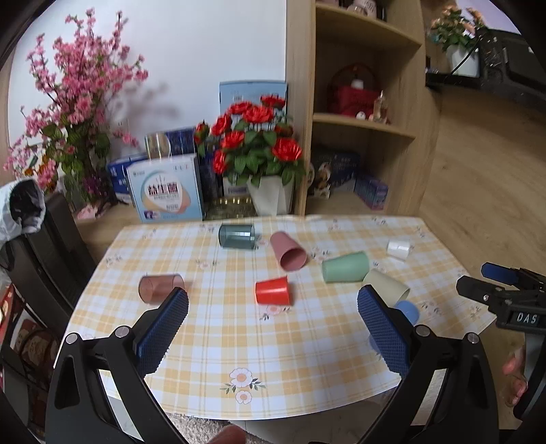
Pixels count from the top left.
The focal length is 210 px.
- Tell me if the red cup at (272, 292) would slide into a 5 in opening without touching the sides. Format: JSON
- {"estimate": true}
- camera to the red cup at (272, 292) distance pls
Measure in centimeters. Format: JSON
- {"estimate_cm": 40.6}
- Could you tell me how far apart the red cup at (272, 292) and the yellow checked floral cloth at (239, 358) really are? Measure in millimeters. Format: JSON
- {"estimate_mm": 147}
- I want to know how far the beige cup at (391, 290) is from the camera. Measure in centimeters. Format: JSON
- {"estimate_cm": 38.5}
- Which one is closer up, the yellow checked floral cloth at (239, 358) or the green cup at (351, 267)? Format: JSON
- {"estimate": "yellow checked floral cloth"}
